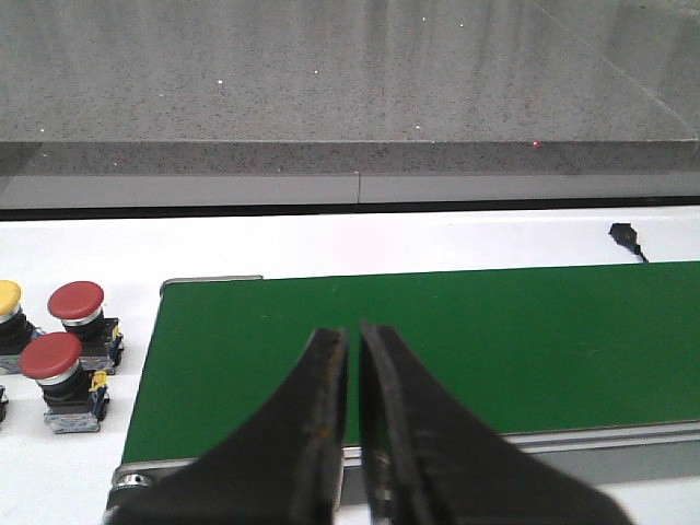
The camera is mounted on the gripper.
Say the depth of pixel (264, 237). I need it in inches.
22.9 inches

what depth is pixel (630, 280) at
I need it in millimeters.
447 millimeters

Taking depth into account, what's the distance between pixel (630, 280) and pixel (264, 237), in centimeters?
35.3 centimeters

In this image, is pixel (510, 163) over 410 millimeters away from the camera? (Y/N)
Y

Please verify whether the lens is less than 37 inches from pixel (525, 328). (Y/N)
Y

